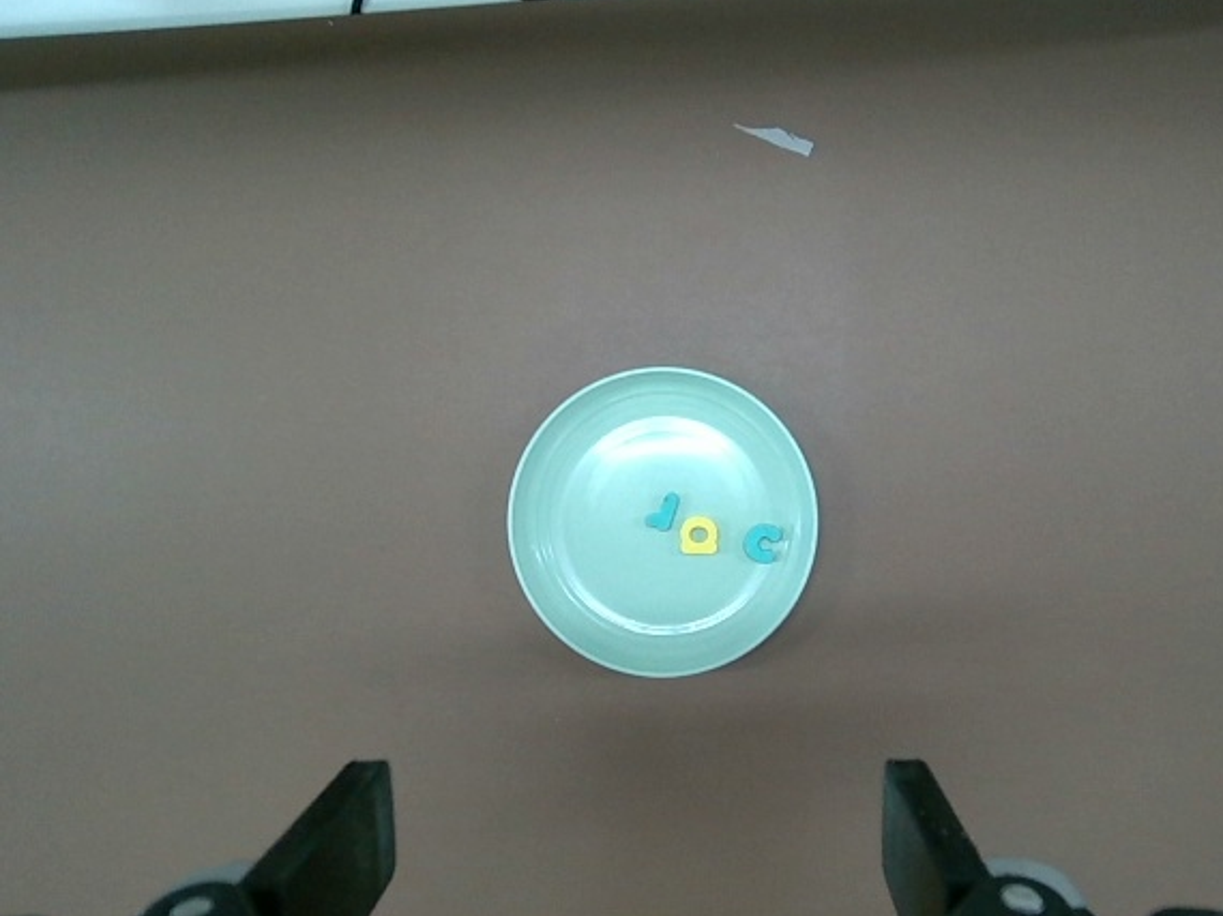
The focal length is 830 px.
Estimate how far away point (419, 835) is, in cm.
55.6
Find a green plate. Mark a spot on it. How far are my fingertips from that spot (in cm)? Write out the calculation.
Where the fingertips would meet: at (641, 778), depth ≈ 16.4 cm
Green plate: at (601, 582), depth ≈ 54.5 cm
Forward = object depth − fingertip depth = 54.5 − 16.4 = 38.1 cm
Right of the fingertips ≈ -5.0 cm
Down from the fingertips ≈ 1.5 cm
Total distance = √(forward² + right² + down²) = √(38.1² + (-5.0)² + 1.5²) = 38.5 cm
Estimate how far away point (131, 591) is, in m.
0.56
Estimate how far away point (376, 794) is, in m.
0.14
